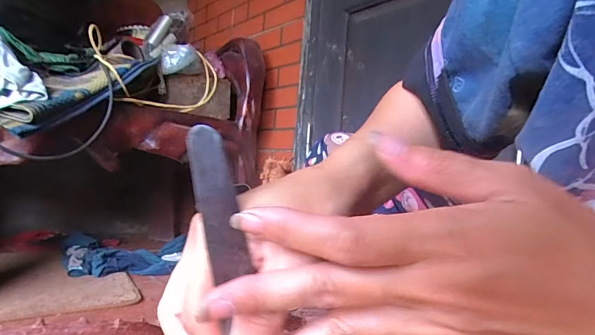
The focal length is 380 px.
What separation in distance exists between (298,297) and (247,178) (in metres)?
0.996

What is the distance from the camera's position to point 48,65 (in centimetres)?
86.7

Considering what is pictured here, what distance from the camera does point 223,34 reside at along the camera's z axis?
1.444 m

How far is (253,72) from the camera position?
1.140m

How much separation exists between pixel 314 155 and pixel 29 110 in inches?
19.26

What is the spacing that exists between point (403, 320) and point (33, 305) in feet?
2.899

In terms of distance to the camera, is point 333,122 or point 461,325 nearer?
point 461,325

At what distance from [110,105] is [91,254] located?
0.524m

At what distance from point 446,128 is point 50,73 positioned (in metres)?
0.924

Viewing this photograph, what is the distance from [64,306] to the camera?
2.531 feet

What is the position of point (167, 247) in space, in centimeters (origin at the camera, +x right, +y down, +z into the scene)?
(-43.9, 26.9, 122.3)

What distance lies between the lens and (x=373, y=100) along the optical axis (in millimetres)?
969

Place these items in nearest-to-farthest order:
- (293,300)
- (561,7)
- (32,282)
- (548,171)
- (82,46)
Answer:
(293,300)
(561,7)
(548,171)
(32,282)
(82,46)

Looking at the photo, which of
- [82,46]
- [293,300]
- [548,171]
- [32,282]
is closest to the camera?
[293,300]

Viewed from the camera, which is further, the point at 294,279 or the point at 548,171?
the point at 548,171

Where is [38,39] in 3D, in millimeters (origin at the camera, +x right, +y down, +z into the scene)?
(-647, -318, 909)

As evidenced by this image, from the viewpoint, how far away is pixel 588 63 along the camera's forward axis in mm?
181

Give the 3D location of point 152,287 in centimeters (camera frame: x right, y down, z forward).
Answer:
(-38.9, 32.2, 96.8)

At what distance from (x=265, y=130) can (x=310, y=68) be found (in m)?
0.248

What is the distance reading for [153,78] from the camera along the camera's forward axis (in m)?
1.006

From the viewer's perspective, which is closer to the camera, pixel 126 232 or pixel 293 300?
pixel 293 300

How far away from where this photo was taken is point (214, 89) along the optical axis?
1.116m

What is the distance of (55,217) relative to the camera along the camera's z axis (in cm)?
137.8
